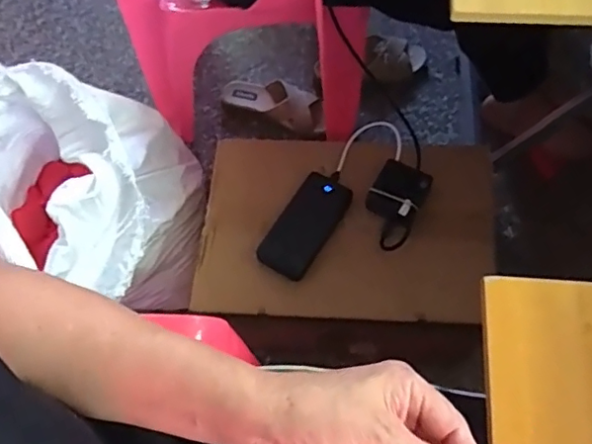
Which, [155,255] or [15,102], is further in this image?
[155,255]

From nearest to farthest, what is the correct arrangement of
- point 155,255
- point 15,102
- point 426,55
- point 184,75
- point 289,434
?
point 289,434
point 15,102
point 155,255
point 184,75
point 426,55

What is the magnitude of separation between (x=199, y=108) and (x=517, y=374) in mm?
893

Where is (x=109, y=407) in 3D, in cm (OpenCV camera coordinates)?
(-11.2, 11.1, 34.2)

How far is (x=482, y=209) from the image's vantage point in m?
0.802

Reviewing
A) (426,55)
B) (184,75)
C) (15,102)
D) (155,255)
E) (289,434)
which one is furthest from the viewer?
(426,55)

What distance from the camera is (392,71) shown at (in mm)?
1148

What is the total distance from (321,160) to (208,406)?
60.8 cm

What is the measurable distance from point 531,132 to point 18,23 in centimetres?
107.7

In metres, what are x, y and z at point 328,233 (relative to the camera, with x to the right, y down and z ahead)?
(0.047, 0.017, 0.814)

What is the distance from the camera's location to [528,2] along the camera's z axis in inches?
20.57

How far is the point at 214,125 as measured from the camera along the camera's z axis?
1138mm

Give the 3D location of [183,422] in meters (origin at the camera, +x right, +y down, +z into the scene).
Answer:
(-0.065, 0.117, 0.332)

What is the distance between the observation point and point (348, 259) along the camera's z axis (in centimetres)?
80.6

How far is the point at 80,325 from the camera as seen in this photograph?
33.8cm

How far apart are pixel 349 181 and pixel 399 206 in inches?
3.23

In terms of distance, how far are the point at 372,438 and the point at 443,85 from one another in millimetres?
987

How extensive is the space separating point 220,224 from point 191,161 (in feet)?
0.596

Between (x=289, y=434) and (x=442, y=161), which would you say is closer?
(x=289, y=434)

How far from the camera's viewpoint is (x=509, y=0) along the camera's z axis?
52.2 centimetres

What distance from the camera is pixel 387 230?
81.3 cm

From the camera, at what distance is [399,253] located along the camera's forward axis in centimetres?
80.4
